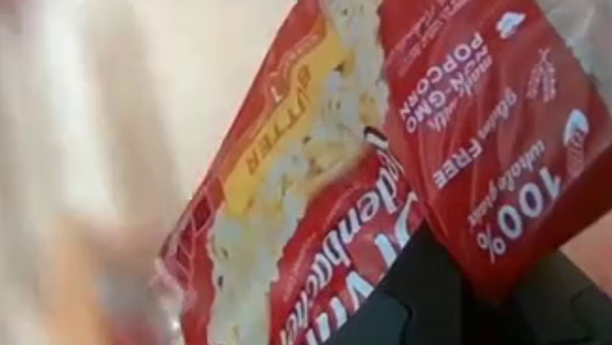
[request] depth of the spot at pixel (334, 161)
(Unit: m) Roughly is fine.
[reply] 0.11 m
[request] depth of the spot at pixel (149, 63)
(Unit: m) Roughly is fine.
[reply] 0.32 m
[request] depth of the spot at pixel (100, 330)
(Unit: m) Roughly is fine.
[reply] 0.34 m
[request] depth of the spot at pixel (44, 72)
(Unit: m) Roughly is fine.
[reply] 0.35 m
[request] depth of the spot at pixel (437, 46)
(Unit: m) Roughly is fine.
[reply] 0.09 m
[request] depth of the spot at pixel (584, 261)
(Unit: m) Roughly is fine.
[reply] 0.23 m
